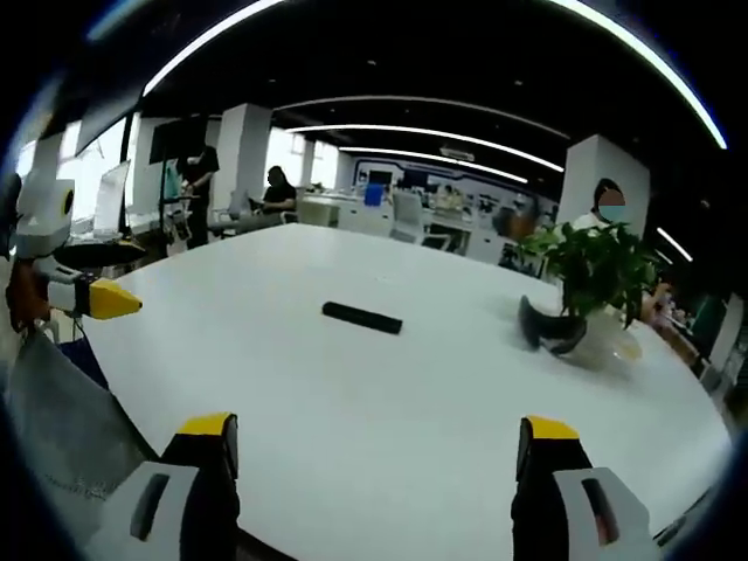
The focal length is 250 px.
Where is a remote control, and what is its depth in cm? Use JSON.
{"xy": [361, 317], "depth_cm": 44.5}
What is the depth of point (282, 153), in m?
4.09
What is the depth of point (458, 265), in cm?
92.7
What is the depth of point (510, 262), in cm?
278.8
